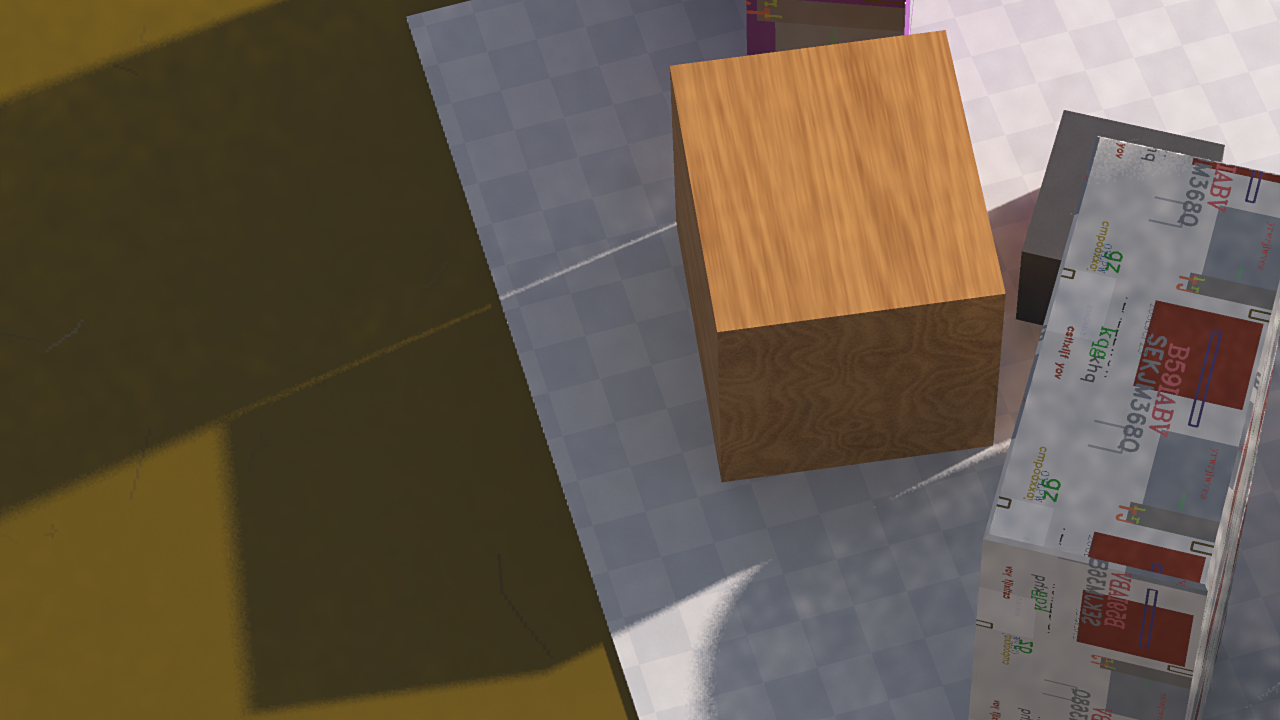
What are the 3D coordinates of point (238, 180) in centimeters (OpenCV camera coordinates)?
(-9.8, -4.4, 96.7)

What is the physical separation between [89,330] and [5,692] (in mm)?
98

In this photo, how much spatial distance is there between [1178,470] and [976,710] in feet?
0.246

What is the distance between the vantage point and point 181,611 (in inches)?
35.52

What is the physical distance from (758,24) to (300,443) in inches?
5.76

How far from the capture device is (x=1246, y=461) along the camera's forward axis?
2.495ft

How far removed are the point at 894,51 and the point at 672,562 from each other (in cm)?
12.6

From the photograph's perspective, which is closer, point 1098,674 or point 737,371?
point 1098,674

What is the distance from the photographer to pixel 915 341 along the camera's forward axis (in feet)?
2.873

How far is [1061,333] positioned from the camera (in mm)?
729

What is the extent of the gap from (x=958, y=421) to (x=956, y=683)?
62 millimetres

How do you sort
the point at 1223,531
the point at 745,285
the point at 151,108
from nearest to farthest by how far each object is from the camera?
1. the point at 1223,531
2. the point at 745,285
3. the point at 151,108

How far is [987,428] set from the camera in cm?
91.1

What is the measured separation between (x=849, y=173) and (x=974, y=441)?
7.4 centimetres

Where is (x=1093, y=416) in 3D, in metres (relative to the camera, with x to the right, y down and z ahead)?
(0.082, 0.010, 0.720)

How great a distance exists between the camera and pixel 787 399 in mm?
889

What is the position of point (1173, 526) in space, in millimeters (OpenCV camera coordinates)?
(95, 30, 707)

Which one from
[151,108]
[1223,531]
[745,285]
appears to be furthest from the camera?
[151,108]

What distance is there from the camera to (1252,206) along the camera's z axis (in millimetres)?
743

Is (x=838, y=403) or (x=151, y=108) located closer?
(x=838, y=403)

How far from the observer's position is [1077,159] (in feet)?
3.038

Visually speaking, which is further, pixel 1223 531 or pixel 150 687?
pixel 150 687

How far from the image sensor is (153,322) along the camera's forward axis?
3.101ft
